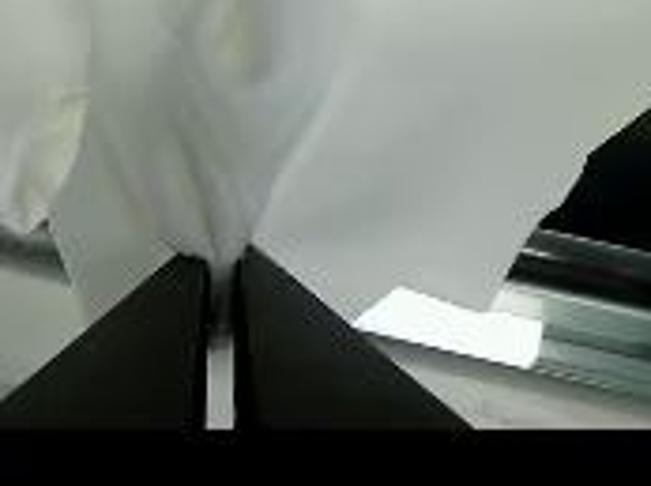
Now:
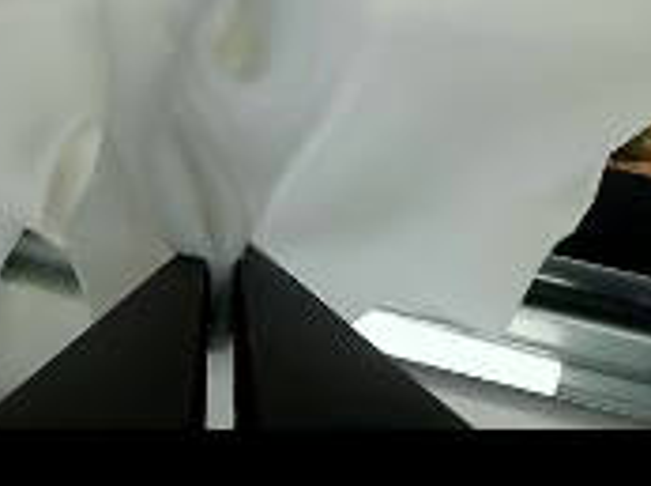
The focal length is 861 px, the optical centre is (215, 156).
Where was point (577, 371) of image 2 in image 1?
[560, 344]
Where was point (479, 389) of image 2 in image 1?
[462, 367]
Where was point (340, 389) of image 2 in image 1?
on the gripper
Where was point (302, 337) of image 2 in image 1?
on the gripper
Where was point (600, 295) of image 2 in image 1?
[585, 270]
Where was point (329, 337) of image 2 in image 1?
on the gripper
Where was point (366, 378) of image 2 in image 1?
on the gripper
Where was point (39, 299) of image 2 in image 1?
[6, 282]
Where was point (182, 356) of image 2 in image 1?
on the gripper
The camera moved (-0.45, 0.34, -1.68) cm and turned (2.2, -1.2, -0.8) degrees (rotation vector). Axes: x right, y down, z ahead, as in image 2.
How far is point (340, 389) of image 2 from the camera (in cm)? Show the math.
In image 1: it moves with the camera, so can't triangulate
Depth ≈ 13.4 cm
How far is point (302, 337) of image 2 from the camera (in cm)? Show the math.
In image 1: it moves with the camera, so can't triangulate
Depth ≈ 15.3 cm
